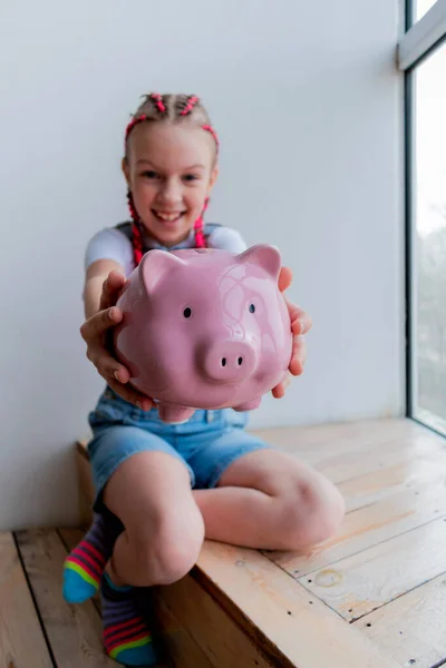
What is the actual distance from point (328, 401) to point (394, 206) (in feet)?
1.55

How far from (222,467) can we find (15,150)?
701mm

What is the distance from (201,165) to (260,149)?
558 mm

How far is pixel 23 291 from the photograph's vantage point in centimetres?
124

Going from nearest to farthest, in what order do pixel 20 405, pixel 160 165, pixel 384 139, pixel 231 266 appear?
pixel 231 266, pixel 160 165, pixel 20 405, pixel 384 139

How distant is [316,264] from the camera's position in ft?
4.79

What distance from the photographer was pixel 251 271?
60 cm

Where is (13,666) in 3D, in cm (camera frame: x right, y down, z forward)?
(-27, 43, 86)

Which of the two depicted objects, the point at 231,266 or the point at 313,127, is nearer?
the point at 231,266

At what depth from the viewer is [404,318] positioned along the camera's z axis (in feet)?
5.12

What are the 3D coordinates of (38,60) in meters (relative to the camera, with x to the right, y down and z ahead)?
(-0.34, -0.50, 1.22)

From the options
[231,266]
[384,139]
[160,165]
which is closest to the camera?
[231,266]

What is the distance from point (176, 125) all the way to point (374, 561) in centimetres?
61

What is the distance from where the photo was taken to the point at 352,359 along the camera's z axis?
153 cm

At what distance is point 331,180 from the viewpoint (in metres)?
1.46

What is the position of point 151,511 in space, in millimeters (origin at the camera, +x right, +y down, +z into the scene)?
(-89, 220, 822)

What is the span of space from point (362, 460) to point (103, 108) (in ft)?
2.72

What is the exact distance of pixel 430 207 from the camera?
4.82 ft

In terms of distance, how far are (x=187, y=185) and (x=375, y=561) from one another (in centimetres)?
55

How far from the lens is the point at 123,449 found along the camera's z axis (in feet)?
2.99

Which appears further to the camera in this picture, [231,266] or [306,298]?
[306,298]

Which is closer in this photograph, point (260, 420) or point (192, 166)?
point (192, 166)

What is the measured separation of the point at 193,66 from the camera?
1320 mm
